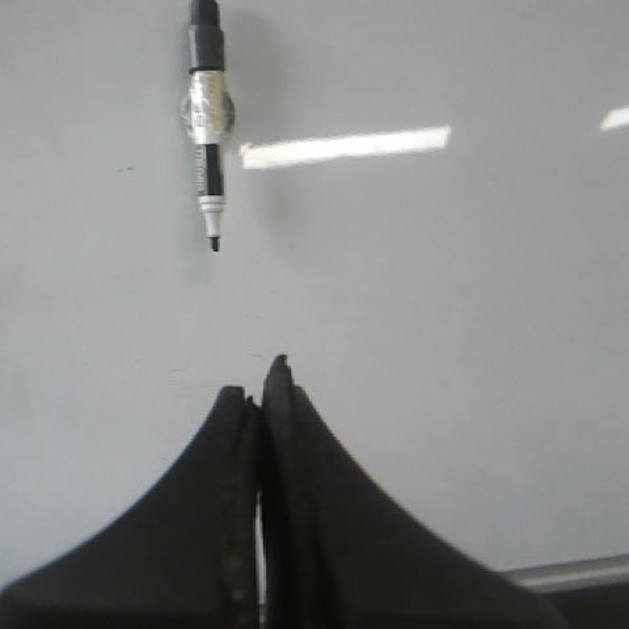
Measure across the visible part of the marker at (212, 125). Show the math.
Actual span ≈ 2.4 cm
Endpoints: (188, 125), (231, 125)
Span in the image = 231 - 188 = 43 px
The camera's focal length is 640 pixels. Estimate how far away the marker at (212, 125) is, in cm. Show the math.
Depth = focal length × actual span / span in the image = 640 × 2.4 / 43 = 35.7 cm
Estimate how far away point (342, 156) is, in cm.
37.9
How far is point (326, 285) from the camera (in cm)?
38.7
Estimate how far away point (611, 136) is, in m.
0.39
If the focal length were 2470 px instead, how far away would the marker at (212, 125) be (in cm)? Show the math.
Depth = focal length × actual span / span in the image = 2470 × 2.4 / 43 = 137.9 cm
